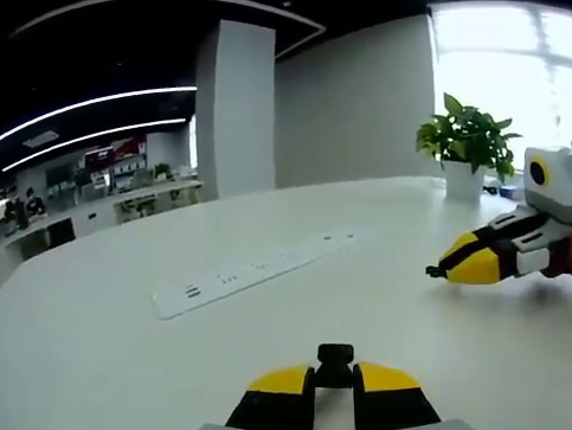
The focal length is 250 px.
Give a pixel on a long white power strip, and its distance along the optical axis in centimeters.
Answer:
(257, 269), 28.6 centimeters

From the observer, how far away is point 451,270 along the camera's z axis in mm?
181

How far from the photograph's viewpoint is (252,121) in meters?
2.563

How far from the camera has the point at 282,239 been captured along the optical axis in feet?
1.254

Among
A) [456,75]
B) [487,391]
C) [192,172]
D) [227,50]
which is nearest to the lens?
[487,391]

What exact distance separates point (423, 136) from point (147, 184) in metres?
3.903

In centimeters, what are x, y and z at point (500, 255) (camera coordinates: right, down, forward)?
(17.5, 2.7, 15.0)

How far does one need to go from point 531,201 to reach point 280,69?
12.912ft

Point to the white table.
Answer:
(115, 354)

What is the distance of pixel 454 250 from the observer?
20.2 cm

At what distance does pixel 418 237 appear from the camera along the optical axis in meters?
0.355

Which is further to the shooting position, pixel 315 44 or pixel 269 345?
pixel 315 44

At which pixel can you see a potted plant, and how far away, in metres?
(467,141), 0.590 metres

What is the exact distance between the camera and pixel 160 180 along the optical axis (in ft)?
12.865

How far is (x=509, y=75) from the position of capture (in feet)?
4.157

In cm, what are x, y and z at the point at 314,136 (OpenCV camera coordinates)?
(33.8, -101.6, 313.8)

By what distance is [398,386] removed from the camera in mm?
67

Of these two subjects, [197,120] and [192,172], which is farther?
[192,172]

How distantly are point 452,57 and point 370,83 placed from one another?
0.950 metres

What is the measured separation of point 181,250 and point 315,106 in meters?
3.067
